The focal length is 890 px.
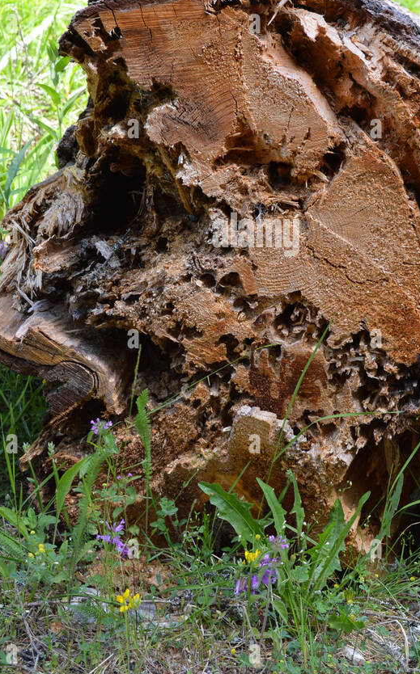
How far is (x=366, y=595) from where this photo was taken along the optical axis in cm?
238

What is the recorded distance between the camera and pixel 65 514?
8.01 ft

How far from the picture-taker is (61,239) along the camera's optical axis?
2.54 m

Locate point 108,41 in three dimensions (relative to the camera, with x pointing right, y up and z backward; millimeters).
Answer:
(-256, 741, -2200)

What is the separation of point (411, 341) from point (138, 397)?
2.34 feet

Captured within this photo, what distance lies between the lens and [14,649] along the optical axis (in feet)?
7.15

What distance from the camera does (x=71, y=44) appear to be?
223 cm

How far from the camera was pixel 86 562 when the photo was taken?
2433 millimetres

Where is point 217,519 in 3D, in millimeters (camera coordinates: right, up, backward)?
(21, -491, -2449)

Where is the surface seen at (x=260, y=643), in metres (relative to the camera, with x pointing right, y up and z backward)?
(0.12, -0.74, -2.22)

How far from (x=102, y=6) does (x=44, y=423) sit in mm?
1149

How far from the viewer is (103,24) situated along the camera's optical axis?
217cm

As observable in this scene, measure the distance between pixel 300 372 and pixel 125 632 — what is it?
75 centimetres

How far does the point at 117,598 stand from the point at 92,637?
0.12m

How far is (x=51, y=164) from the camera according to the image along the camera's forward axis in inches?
154

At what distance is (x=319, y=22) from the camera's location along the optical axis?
2.22 metres

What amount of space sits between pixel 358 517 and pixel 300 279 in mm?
668

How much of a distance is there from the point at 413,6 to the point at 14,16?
7.95 feet
